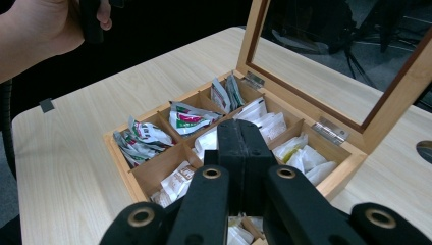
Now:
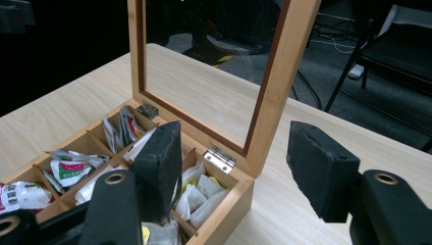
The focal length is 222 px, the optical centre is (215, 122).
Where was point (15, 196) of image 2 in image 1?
[148, 132]
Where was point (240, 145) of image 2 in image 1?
[356, 121]
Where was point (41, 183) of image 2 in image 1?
[163, 127]
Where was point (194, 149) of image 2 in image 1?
[302, 120]
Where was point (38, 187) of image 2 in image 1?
[161, 130]
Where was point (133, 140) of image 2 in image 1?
[242, 104]
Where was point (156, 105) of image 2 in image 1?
[263, 77]
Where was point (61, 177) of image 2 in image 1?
[178, 126]
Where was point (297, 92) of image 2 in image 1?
hidden
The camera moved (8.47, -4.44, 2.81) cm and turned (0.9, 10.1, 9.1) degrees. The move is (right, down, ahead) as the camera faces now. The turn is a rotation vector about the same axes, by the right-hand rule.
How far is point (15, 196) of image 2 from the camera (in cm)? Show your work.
In image 1: (148, 132)
Lens distortion: small
With the camera's turn undone = (148, 132) rotated by (-0.9, -10.1, -9.1) degrees = (105, 151)
Disparity in x = 105 − 15 = 90 px
Pixels from centre = 105 − 215 = -110 px
Depth = (focal length × move right − pixels from centre × move ahead) / disparity = (222 × 8.47 − (-110) × 2.81) / 90 = (1880.34 − (-309.1)) / 90 = 2189.44 / 90 = 24.3 cm
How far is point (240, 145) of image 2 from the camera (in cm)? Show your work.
In image 1: (356, 121)
Lens distortion: small
With the camera's turn undone = (356, 121) rotated by (-0.9, -10.1, -9.1) degrees = (305, 107)
Disparity in x = 305 − 240 = 65 px
Pixels from centre = 305 − 215 = 90 px
Depth = (focal length × move right − pixels from centre × move ahead) / disparity = (222 × 8.47 − 90 × 2.81) / 65 = (1880.34 − 252.9) / 65 = 1627.44 / 65 = 25.0 cm
